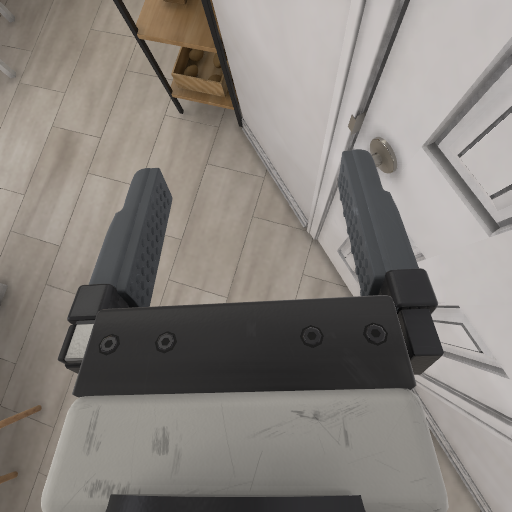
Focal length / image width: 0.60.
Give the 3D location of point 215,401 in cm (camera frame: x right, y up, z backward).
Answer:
(-0.8, -2.8, -6.1)

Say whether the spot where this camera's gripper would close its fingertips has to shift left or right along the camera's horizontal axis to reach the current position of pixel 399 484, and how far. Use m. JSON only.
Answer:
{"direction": "right", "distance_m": 0.025}

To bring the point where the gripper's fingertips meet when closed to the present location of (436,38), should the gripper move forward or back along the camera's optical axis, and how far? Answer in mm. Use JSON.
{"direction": "forward", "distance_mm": 182}

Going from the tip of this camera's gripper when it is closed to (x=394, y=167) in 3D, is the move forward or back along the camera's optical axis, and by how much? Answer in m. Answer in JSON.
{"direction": "forward", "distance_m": 0.372}

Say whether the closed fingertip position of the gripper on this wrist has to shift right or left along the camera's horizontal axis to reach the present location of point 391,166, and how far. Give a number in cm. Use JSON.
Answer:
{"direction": "right", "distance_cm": 21.5}

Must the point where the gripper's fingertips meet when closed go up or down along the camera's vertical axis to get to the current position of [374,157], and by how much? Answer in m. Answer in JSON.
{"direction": "up", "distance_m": 0.125}

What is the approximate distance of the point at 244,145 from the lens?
1.593 meters

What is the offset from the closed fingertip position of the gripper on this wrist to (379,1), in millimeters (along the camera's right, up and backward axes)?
(131, 234, -205)

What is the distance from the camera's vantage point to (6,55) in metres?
1.848

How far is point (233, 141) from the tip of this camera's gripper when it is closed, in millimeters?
1579

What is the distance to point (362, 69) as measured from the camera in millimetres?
423

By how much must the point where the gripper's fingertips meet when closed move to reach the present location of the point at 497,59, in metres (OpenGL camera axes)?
(0.207, 0.135, -0.142)

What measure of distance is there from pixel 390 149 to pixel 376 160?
27 mm

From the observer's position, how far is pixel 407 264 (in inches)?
3.35

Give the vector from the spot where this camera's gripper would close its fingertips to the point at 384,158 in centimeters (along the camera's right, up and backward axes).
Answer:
(20.4, 12.2, -37.3)

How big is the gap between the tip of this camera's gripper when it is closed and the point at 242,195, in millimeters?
1454

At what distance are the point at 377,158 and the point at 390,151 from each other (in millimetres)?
24

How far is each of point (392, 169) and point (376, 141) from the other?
0.167ft

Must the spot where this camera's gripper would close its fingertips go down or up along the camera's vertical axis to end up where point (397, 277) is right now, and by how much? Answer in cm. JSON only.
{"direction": "down", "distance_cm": 3.8}

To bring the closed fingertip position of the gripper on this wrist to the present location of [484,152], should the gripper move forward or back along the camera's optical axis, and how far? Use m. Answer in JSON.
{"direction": "forward", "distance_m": 0.205}
